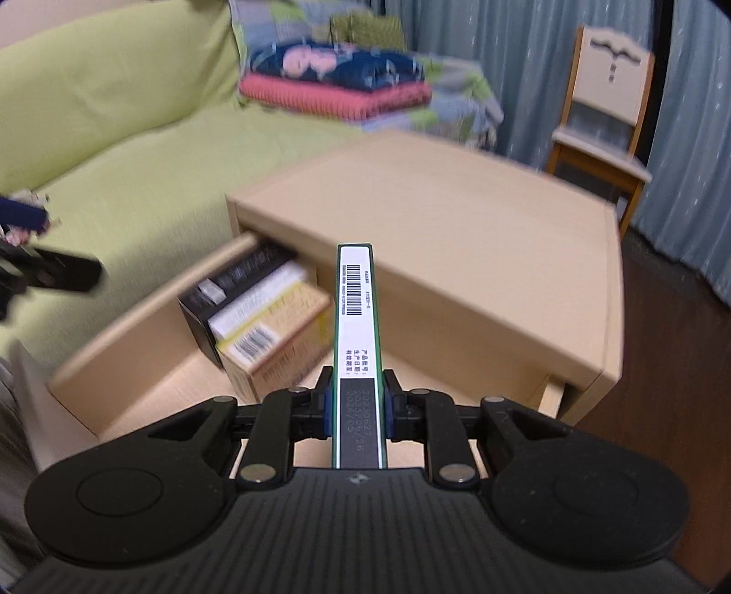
In this photo, does the spot at pixel (549, 396) lie less than 40 cm from the point the shot was taken from?
(A) Yes
(B) No
(A)
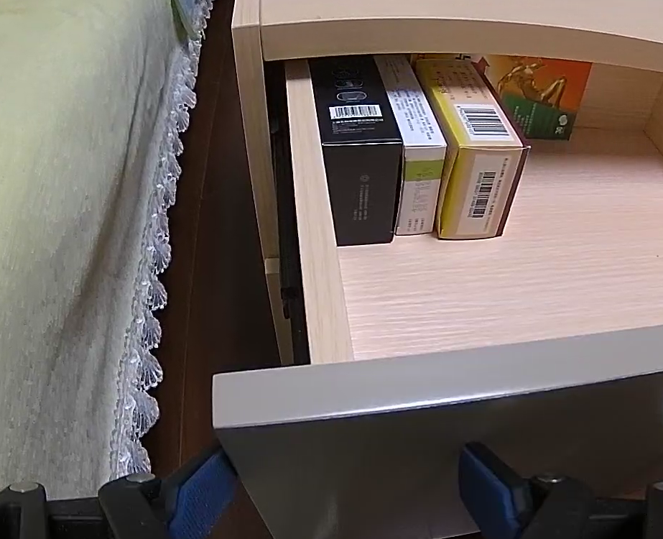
In this photo, does the spot at pixel (251, 266) lie less than 200 cm from the point the shot was taken from?
(A) No
(B) Yes
(B)
